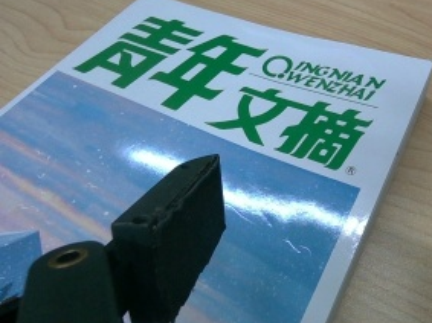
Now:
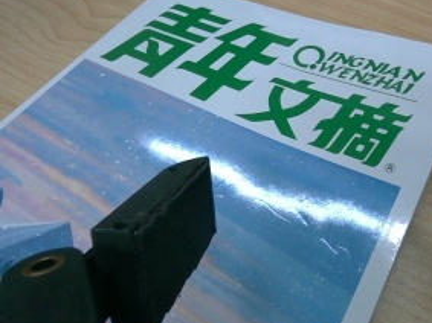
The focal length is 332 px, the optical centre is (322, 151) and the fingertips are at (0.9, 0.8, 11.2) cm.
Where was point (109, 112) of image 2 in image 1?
[81, 123]
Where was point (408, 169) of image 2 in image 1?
[367, 172]
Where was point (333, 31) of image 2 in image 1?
[301, 41]
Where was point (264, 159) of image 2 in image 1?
[233, 164]
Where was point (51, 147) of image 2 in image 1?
[21, 157]
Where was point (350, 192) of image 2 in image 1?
[313, 194]
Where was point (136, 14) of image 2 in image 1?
[110, 26]
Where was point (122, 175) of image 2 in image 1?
[93, 184]
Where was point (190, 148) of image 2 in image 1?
[160, 156]
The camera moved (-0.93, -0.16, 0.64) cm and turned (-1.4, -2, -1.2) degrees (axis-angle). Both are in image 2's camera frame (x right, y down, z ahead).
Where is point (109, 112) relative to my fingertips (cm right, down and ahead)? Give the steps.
Same point in image 1: (81, 123)
Lens distortion: small
Corrected for the turn = (81, 123) rotated by (1.4, 2, 1.2) degrees = (98, 111)
Shift in x = 98 - 109 = -11 px
Pixels from centre = 98 - 322 = -224 px
Depth = (focal length · move right - pixels from centre · move ahead) / shift = (332 · (-0.93) - (-224) · 0.64) / (-11) = (-308.76 - (-143.36)) / (-11) = -165.4 / (-11) = 15.0 cm
Right of the camera = (x - centre x) · depth / focal length = (109 - 322) · 15.0 / 332 = -9.6 cm
Down from the camera = (y - centre y) · depth / focal length = (112 - 151) · 15.0 / 332 = -1.8 cm
Offset = (right, down, depth) - fingertips = (-9.6, -1.8, 15.0) - (0.9, 0.8, 11.2) = (-10.5, -2.6, 3.8) cm
Is that point where the fingertips would close? no
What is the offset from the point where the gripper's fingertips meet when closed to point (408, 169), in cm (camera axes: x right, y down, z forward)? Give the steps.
Same point in image 1: (367, 172)
Lens distortion: small
Corrected for the turn = (367, 172) rotated by (1.4, 2, 1.2) degrees = (378, 165)
Shift in x = 378 - 408 = -30 px
Pixels from centre = 378 - 322 = 56 px
Depth = (focal length · move right - pixels from centre · move ahead) / shift = (332 · (-0.93) - 56 · 0.64) / (-30) = (-308.76 - 35.84) / (-30) = -344.6 / (-30) = 11.5 cm
Right of the camera = (x - centre x) · depth / focal length = (408 - 322) · 11.5 / 332 = 3.0 cm
Down from the camera = (y - centre y) · depth / focal length = (169 - 151) · 11.5 / 332 = 0.6 cm
Offset = (right, down, depth) - fingertips = (3.0, 0.6, 11.5) - (0.9, 0.8, 11.2) = (2.1, -0.2, 0.3) cm
Is that point where the fingertips would close? maybe
